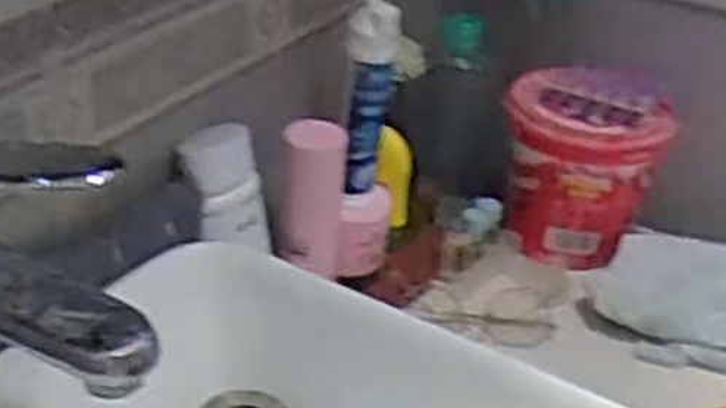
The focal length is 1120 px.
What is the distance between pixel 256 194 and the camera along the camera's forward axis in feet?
2.470

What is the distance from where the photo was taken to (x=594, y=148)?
2.900 feet

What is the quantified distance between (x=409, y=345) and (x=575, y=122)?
12.61 inches

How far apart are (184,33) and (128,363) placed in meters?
0.334

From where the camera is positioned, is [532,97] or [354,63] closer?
[354,63]

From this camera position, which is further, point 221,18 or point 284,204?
point 284,204

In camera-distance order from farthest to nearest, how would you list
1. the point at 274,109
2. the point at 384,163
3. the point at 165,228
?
the point at 384,163 → the point at 274,109 → the point at 165,228

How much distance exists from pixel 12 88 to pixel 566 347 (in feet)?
1.510

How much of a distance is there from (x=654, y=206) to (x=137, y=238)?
492 millimetres

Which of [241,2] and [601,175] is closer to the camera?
[241,2]

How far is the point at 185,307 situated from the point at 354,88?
22.4cm

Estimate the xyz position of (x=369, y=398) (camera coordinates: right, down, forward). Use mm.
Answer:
(4, 116, 660)

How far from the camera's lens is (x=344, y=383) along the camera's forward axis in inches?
26.10

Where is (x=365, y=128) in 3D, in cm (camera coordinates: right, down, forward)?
(0.1, -5.4, 82.8)

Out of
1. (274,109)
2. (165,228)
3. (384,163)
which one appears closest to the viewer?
(165,228)

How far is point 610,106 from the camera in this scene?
908mm

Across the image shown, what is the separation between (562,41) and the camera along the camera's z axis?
960 mm

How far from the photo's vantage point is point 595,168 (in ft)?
2.914

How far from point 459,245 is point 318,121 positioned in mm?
185

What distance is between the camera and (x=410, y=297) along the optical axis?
0.873 meters

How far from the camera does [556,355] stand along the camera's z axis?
853mm

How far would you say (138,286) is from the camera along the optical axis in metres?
0.656

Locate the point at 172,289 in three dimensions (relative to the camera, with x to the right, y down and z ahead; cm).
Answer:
(-11.3, 5.1, 66.1)
